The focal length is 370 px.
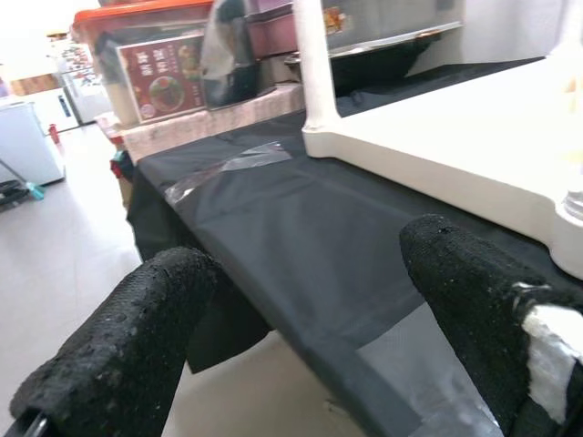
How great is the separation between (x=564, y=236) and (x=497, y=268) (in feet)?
0.619

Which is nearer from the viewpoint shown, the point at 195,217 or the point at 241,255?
the point at 241,255

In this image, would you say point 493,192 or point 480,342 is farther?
point 493,192

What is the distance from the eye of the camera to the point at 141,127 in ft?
3.139

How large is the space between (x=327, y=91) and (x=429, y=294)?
399 millimetres

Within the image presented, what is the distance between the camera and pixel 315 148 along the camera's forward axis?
0.469m

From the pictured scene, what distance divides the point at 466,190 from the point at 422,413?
0.620 feet

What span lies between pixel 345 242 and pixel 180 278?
0.697 feet

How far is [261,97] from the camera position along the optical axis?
3.531 ft

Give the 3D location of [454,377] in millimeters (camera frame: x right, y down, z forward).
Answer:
(71, 73, 169)

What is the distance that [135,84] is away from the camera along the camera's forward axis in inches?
36.58

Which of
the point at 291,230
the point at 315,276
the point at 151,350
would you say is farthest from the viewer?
the point at 291,230

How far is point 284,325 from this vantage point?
228mm

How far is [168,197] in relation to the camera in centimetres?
46.6

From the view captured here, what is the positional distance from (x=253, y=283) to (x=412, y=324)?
0.116 m

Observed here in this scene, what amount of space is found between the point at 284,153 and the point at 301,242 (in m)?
0.239

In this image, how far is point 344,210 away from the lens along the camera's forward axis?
33.4cm

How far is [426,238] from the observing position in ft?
0.305

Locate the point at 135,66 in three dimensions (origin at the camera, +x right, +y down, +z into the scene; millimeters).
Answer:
(-403, -374, 915)

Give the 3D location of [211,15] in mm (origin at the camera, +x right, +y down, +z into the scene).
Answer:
(-225, -528, 963)

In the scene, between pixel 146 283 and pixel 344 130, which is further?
pixel 344 130

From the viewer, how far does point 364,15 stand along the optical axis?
786 mm

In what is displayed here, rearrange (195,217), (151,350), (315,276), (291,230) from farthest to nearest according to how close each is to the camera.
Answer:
(195,217)
(291,230)
(315,276)
(151,350)
